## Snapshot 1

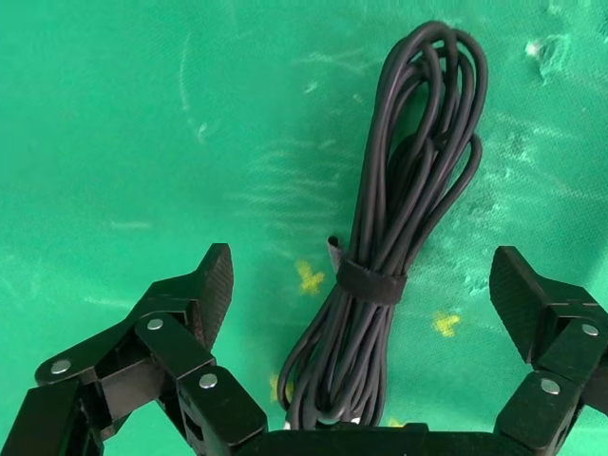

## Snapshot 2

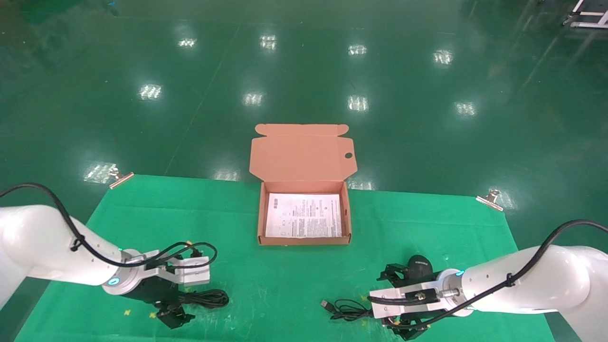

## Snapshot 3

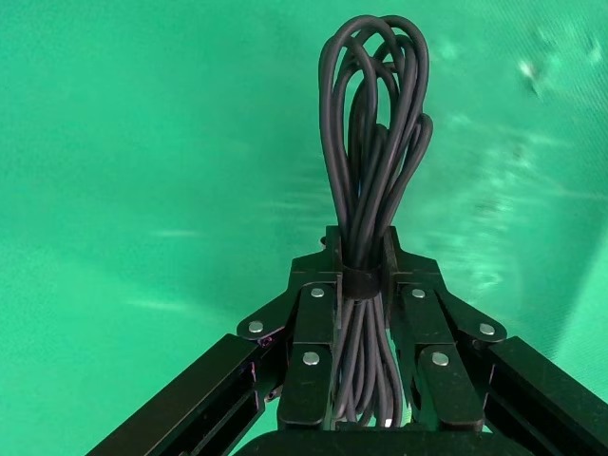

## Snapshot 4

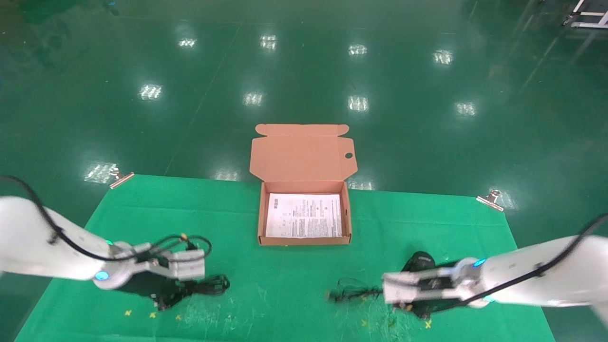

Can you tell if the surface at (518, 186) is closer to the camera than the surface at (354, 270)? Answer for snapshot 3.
No
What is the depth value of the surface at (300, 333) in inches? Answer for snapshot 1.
~7.6 inches
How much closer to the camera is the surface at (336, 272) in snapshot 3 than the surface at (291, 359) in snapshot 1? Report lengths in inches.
2.2 inches
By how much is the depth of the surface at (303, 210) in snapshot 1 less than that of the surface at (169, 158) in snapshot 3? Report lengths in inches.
1.3 inches
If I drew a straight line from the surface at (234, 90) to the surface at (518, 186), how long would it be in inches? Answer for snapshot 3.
~5.5 inches
